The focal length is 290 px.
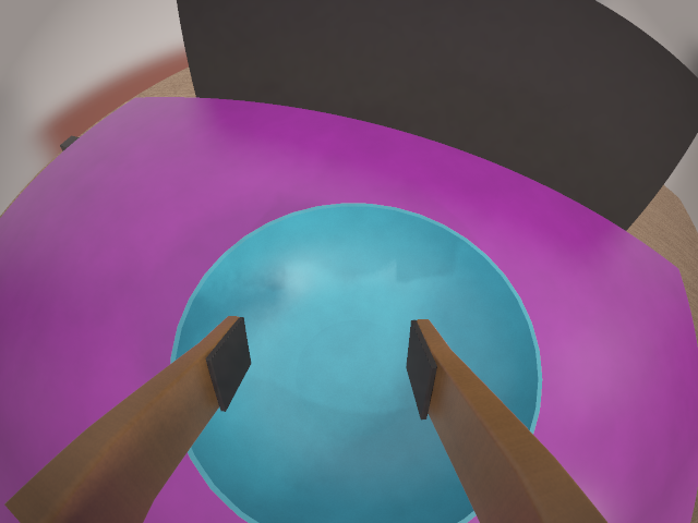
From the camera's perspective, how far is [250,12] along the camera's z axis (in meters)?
0.431

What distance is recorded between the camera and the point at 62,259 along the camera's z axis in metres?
0.210

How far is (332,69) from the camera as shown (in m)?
0.499

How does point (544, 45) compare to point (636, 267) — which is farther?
point (544, 45)

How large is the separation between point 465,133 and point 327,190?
0.385 meters

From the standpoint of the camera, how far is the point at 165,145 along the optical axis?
330mm

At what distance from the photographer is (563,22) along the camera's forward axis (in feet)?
0.799

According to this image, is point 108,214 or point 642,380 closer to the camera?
point 642,380

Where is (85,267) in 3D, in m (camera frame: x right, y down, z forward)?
(-0.274, 0.006, 0.207)

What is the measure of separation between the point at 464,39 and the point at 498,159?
25.2cm

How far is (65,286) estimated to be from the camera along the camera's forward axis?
0.192 m

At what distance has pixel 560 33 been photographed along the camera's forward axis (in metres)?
0.261

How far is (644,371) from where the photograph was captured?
16.3 cm

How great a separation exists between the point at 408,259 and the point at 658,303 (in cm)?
36.4

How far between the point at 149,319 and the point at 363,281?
0.172m

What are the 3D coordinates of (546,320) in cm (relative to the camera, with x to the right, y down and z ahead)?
(16.9, 5.1, 19.9)

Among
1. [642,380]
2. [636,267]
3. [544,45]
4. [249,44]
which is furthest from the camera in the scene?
[249,44]

